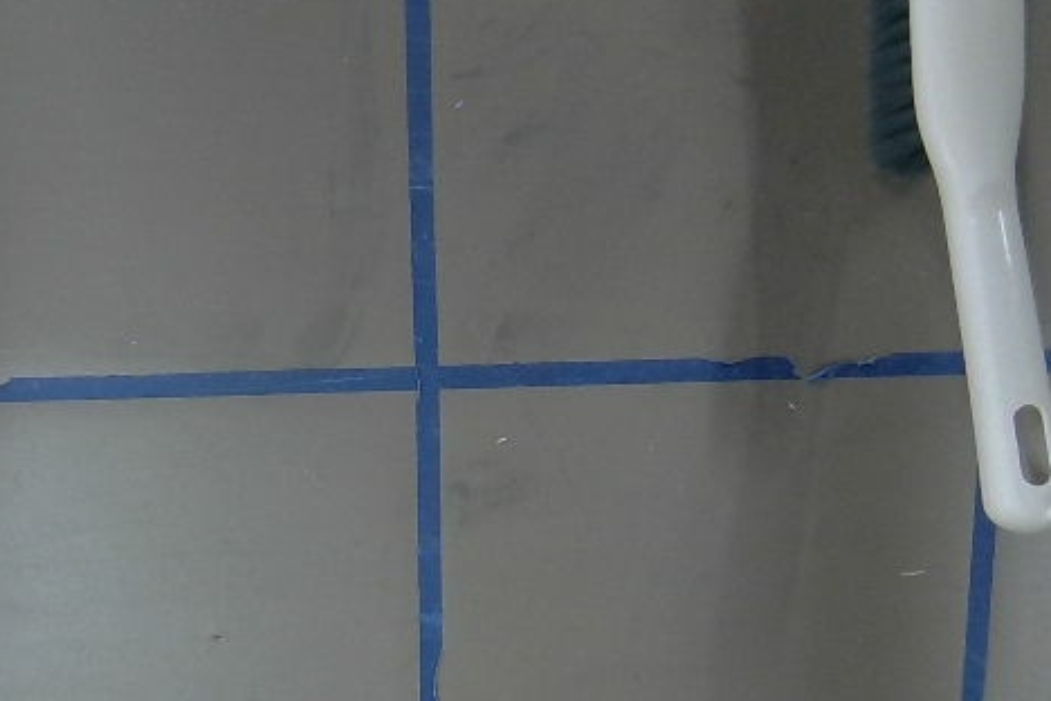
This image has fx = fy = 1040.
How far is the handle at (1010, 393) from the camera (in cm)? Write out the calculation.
Real span ≈ 12.4 cm
Opposite edges: (981, 187), (1030, 532)
Span in pixels = sqrt((1030 - 981)^2 + (532 - 187)^2) = 348 px
Depth = focal length * real span / span in pixels = 1040 * 12.4 / 348 = 37.1 cm
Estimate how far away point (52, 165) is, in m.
0.421
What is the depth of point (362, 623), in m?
0.453
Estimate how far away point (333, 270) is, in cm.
42.9
